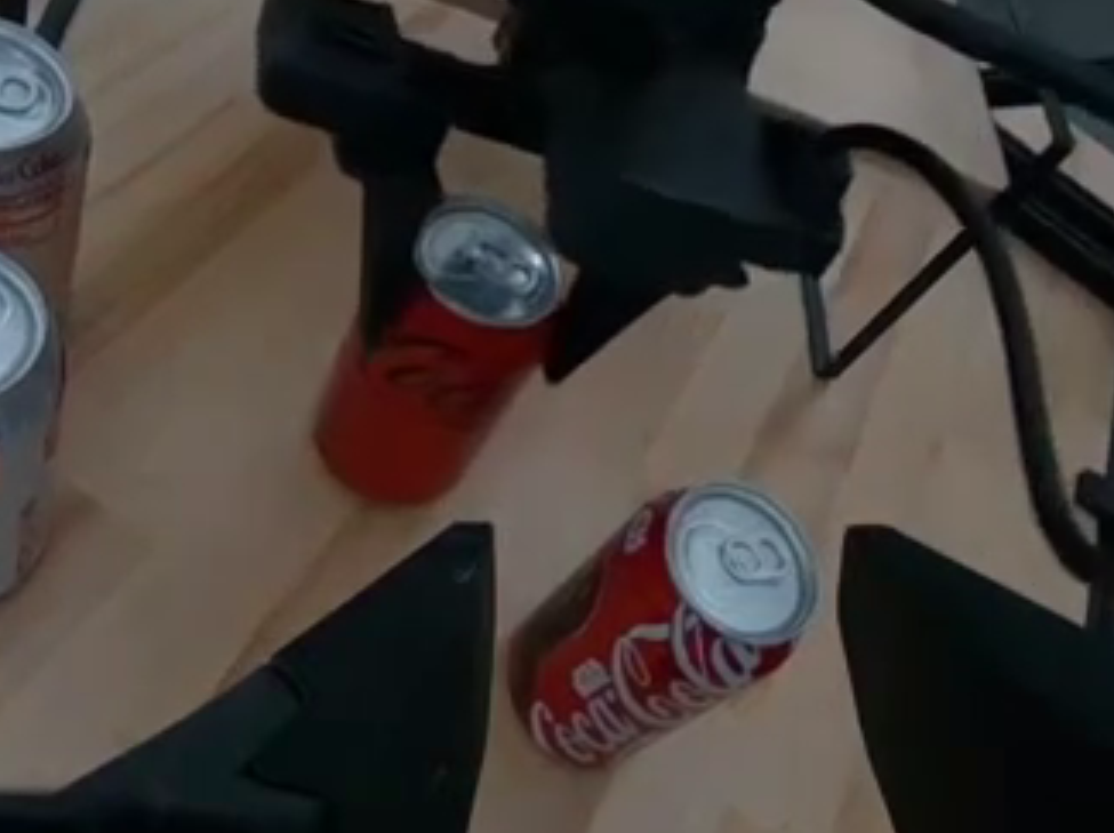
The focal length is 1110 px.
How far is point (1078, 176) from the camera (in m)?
0.807
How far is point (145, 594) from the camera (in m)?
0.382
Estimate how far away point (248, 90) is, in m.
0.527
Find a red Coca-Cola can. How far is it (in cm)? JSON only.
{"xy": [670, 629], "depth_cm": 33.1}
